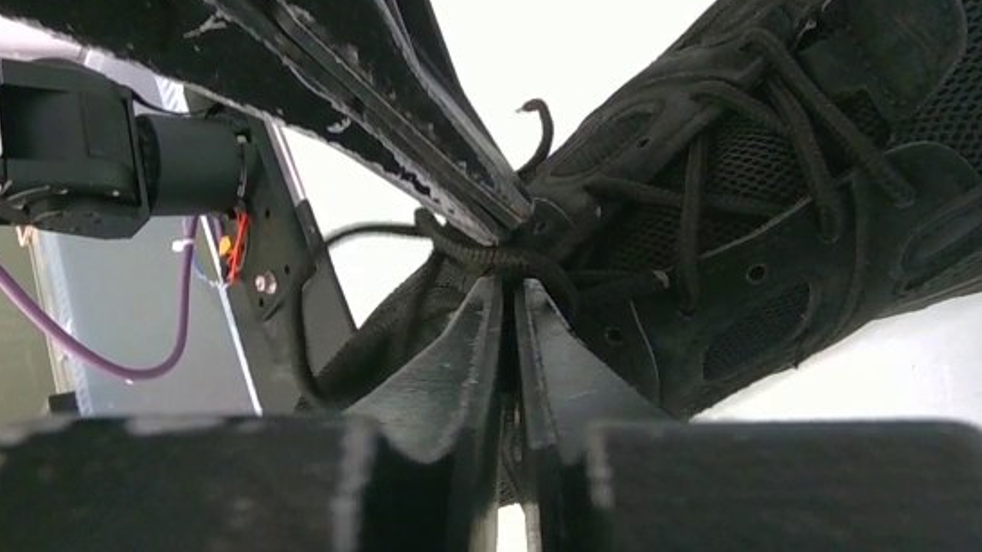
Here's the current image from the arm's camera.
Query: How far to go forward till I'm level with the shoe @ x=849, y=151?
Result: 0.4 inches
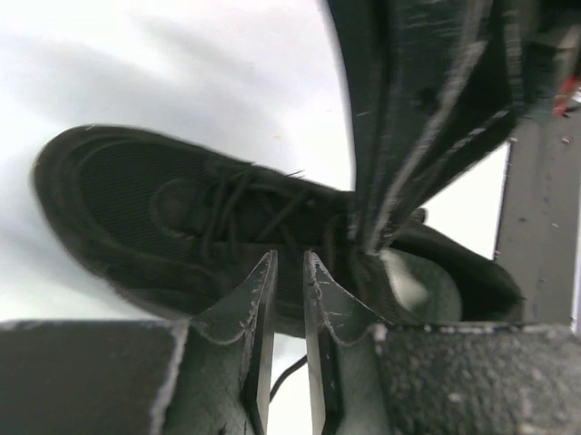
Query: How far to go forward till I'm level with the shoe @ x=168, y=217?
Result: 1.1 inches
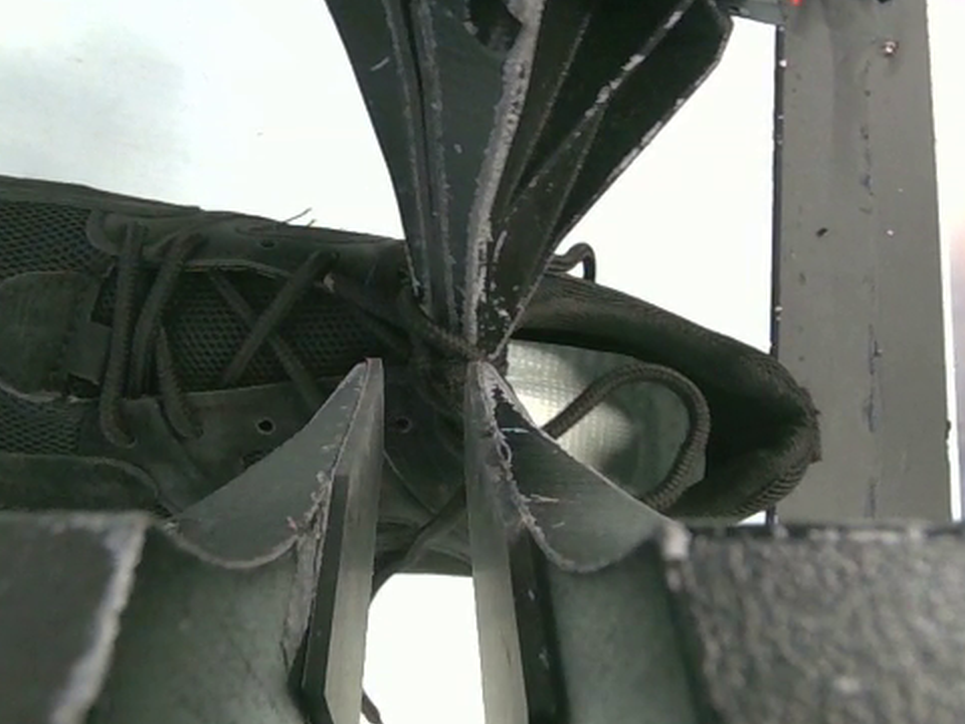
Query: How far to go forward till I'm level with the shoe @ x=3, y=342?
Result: 0.7 inches
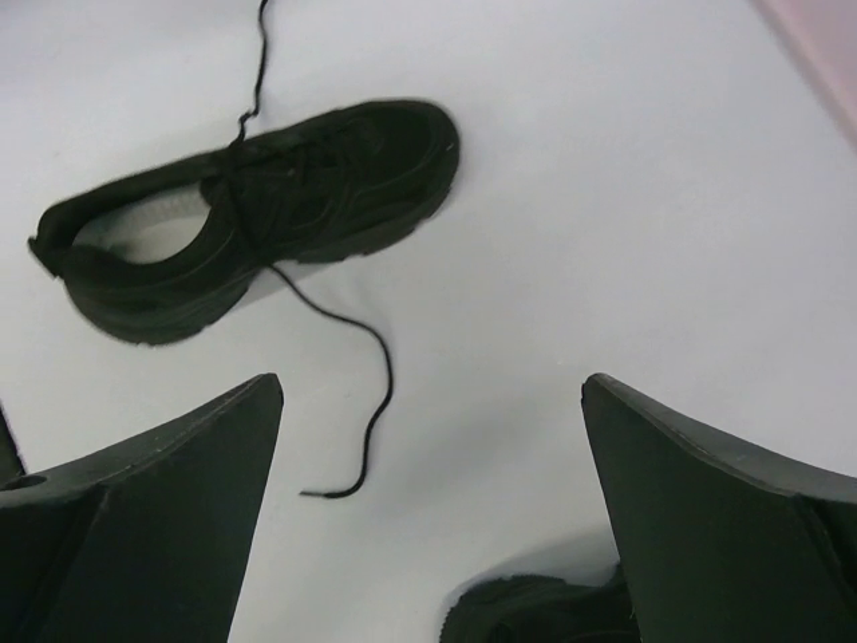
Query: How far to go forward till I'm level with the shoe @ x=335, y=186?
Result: 7.3 inches
